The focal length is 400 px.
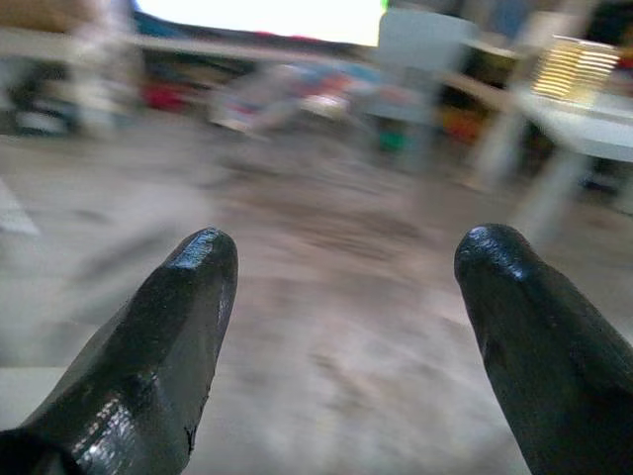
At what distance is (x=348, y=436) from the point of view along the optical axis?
0.839m

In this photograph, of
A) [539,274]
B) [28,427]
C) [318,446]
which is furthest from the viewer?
[318,446]

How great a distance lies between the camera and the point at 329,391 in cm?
90.5

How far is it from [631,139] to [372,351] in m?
0.945

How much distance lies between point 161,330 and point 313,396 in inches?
35.62

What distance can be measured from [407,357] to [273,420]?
0.360 meters

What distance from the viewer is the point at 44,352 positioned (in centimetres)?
89.4

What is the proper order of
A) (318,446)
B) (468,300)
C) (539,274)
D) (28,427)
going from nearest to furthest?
(28,427)
(539,274)
(468,300)
(318,446)

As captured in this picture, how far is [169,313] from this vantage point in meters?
0.064

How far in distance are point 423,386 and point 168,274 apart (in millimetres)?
974

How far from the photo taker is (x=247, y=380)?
2.964 ft

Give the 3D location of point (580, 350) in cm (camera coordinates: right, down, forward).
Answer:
(4.0, 1.8, 6.0)

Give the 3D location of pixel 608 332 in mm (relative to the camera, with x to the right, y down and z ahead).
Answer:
(46, 16, 63)

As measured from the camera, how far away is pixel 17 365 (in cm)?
86.8

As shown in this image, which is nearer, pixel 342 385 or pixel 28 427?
pixel 28 427

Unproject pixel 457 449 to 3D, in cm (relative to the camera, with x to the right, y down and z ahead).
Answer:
(29.8, 46.2, 84.2)

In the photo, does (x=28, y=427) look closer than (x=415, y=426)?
Yes

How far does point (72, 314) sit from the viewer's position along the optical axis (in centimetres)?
97.7

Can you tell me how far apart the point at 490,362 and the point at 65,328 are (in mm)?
1083

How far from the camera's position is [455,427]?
34.42 inches

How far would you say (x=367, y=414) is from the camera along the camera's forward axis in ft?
2.878

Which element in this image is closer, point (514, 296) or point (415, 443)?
point (514, 296)
